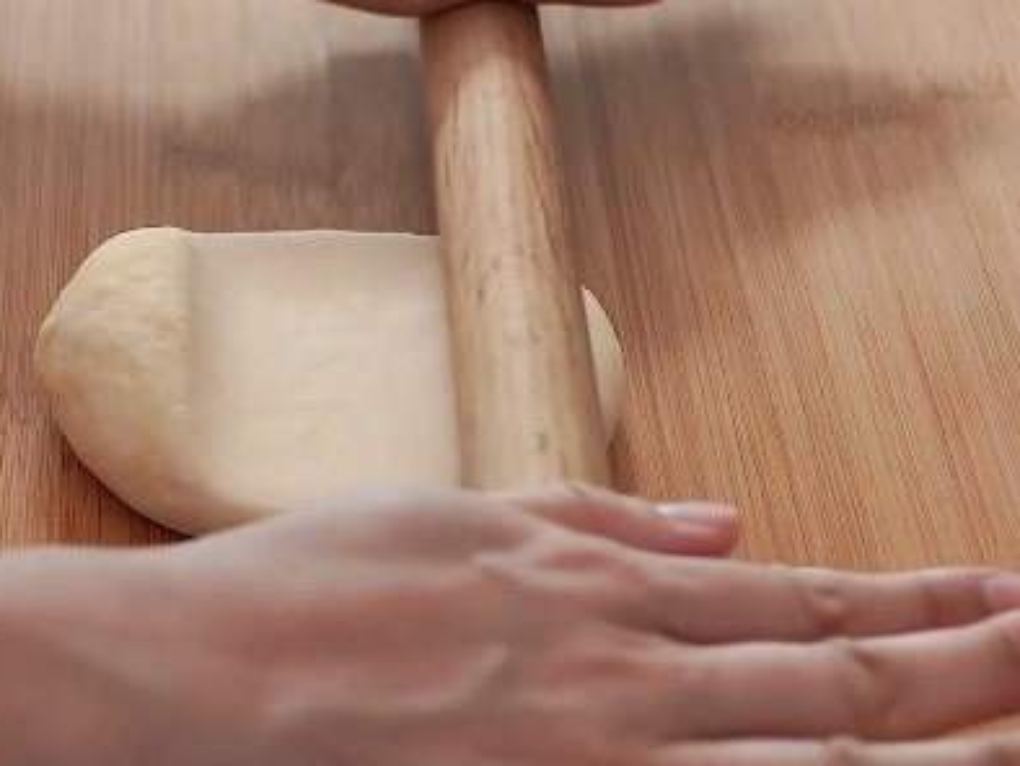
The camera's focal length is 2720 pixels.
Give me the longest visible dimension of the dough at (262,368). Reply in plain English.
The real-world length of the dough at (262,368) comes to approximately 13.0 cm.
